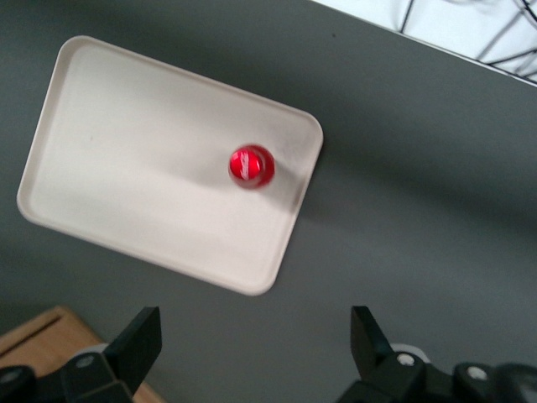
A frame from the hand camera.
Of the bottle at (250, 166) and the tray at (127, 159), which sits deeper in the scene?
the tray
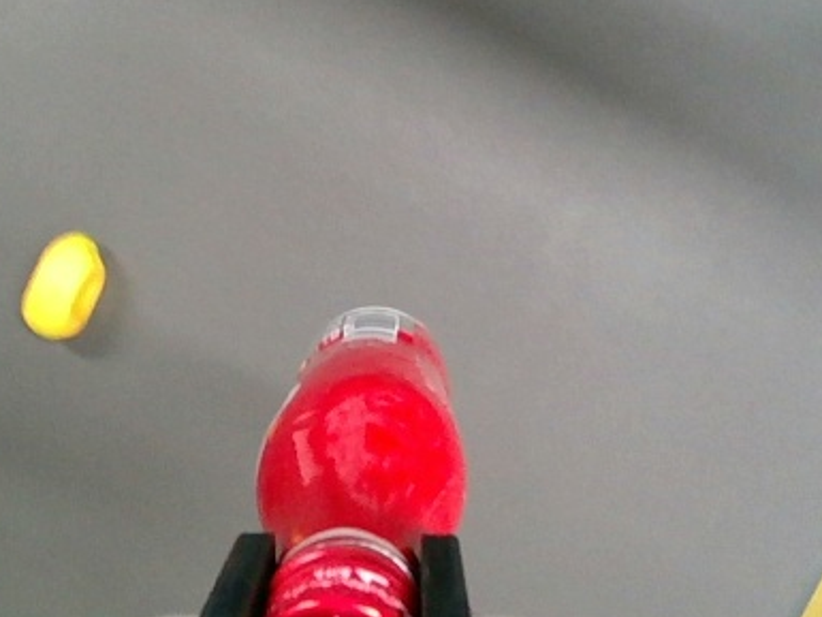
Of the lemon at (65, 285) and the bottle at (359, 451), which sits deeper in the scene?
the lemon
